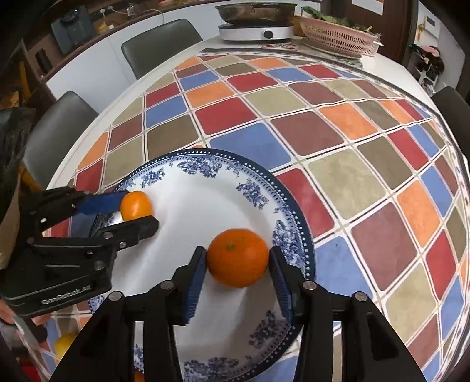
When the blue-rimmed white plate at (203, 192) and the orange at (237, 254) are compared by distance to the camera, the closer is the orange.
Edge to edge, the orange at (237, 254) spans 3.7 centimeters.
